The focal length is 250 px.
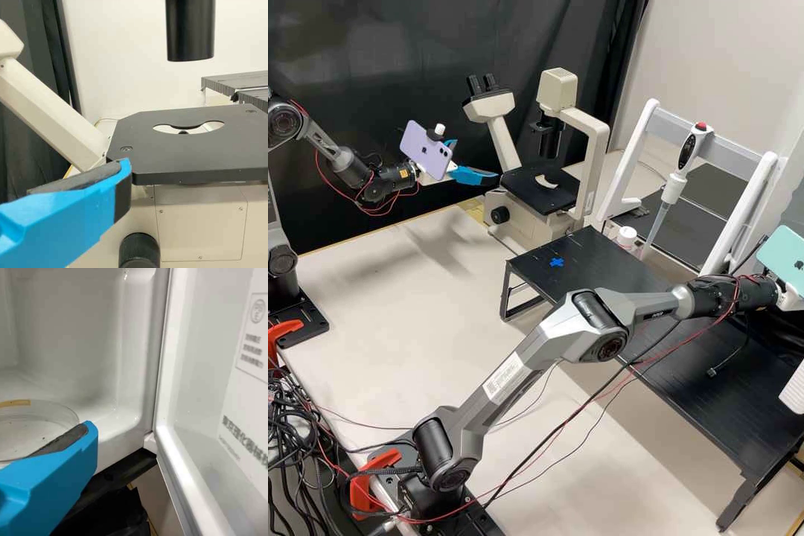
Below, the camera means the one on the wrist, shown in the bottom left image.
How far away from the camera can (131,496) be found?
0.251 meters

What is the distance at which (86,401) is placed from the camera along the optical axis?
0.291 m

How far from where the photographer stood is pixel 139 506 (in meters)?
0.245

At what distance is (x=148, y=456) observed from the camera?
0.267 meters

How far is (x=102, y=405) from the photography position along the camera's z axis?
278 mm

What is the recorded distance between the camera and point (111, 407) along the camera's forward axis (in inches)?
10.71

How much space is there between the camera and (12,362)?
15.20 inches
